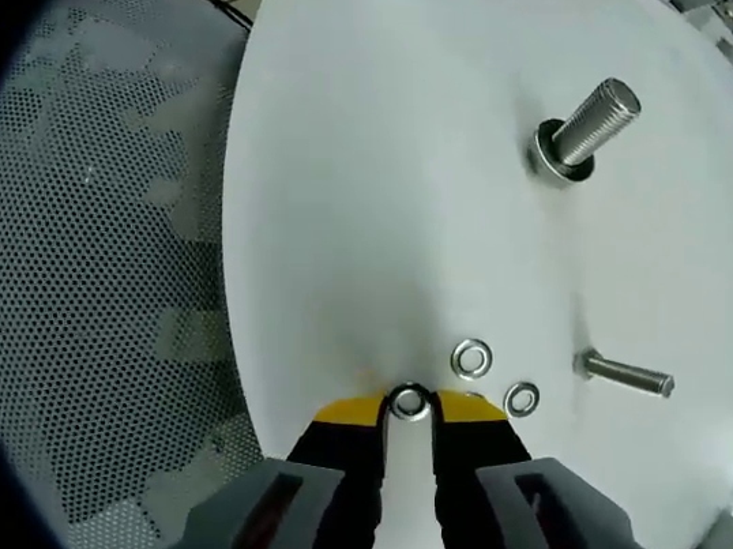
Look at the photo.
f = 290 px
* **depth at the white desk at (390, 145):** 5.3 inches.
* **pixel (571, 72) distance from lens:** 5.0 inches.
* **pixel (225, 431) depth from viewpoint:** 5.5 inches.
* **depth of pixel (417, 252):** 5.1 inches.
